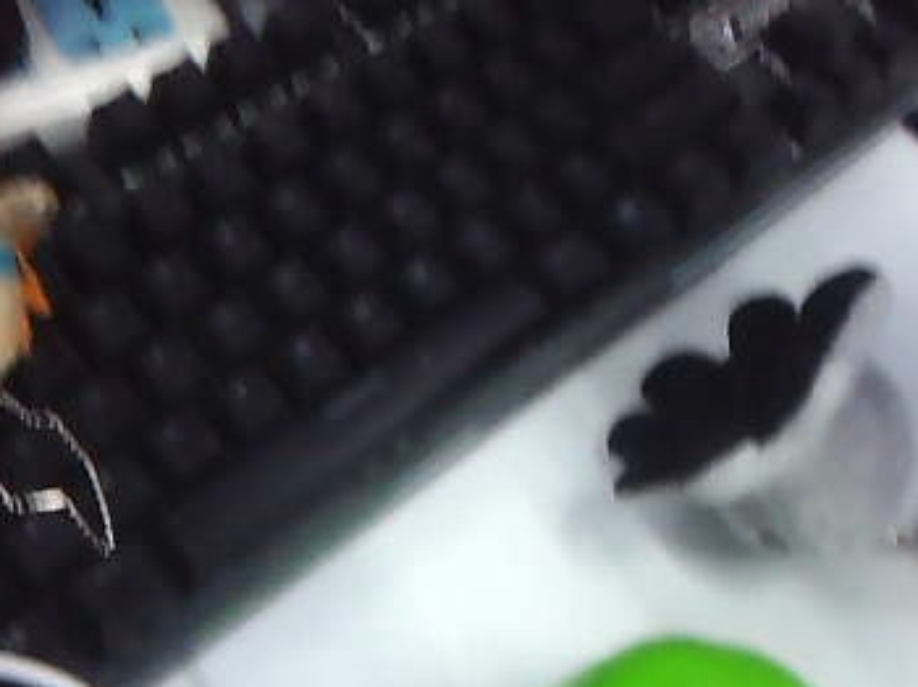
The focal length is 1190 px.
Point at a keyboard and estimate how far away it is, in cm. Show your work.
Position in the image: (329, 247)
Edges: (260, 31), (479, 428)
Apparent size = sqrt((479 - 260)^2 + (428 - 31)^2) = 453 px
Actual size: about 13.0 cm
Distance from the camera = focal length * actual size / apparent size = 1190 * 13.0 / 453 = 34.2 cm
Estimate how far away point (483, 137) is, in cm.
33.7
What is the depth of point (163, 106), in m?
0.32
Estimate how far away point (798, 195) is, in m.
0.39
